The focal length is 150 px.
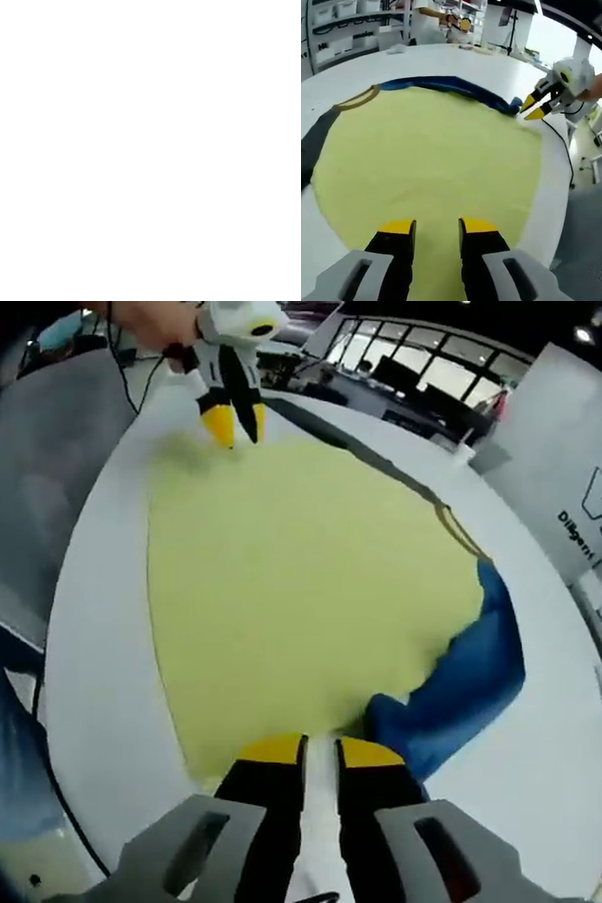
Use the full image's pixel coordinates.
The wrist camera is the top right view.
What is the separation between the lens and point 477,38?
3456 millimetres

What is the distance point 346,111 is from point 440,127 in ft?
0.699

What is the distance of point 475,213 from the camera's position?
161 mm

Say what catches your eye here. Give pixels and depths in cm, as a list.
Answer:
- round white tabletop [440, 57]: 67.9 cm
- yellow garment [427, 167]: 19.5 cm

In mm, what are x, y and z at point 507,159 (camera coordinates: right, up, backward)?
(92, -15, -228)

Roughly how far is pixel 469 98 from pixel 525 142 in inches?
6.83

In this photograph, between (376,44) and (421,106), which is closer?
(421,106)

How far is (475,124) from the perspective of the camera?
27.8 centimetres

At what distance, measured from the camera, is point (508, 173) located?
210mm

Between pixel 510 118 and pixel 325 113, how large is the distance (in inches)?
17.44

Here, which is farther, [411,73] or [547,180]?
[411,73]

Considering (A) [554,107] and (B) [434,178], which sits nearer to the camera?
(B) [434,178]

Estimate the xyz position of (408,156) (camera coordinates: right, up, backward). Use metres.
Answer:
(-0.061, -0.008, -0.202)

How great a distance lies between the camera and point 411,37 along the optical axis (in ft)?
3.626

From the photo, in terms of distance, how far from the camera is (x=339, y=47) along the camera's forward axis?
3.904 ft

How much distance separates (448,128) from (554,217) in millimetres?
236

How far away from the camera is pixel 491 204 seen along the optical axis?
17.2cm

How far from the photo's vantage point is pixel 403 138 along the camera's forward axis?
22.5 centimetres
